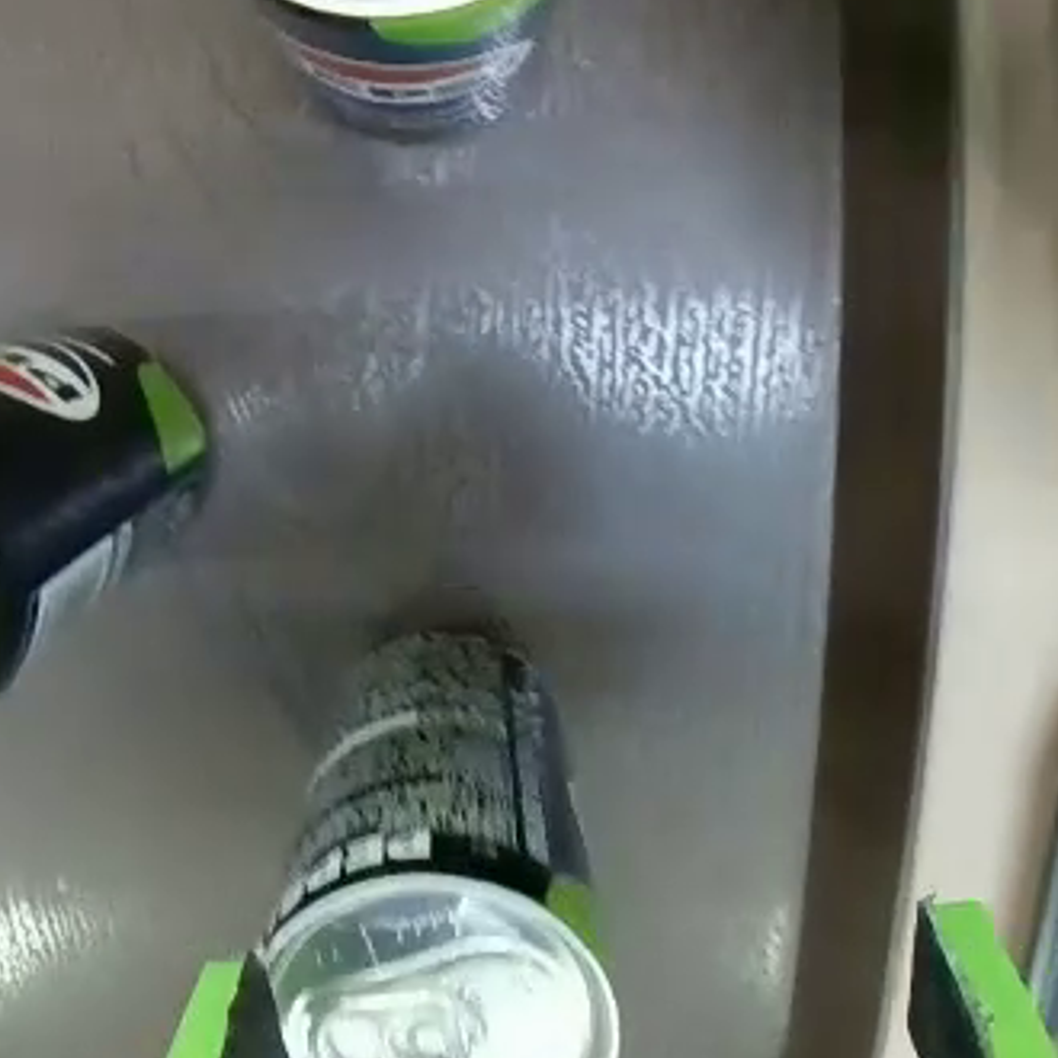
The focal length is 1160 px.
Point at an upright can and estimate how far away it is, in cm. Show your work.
Pixel: (437, 976)
Edge pixels: (260, 942), (584, 879)
Apparent span = √((584 − 260)² + (942 − 879)²) = 330 px
Actual span ≈ 4.5 cm
Distance = focal length × actual span / apparent span = 1160 × 4.5 / 330 = 15.8 cm
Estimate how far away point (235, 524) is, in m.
0.251
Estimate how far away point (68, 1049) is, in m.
0.290
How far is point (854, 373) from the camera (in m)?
0.247
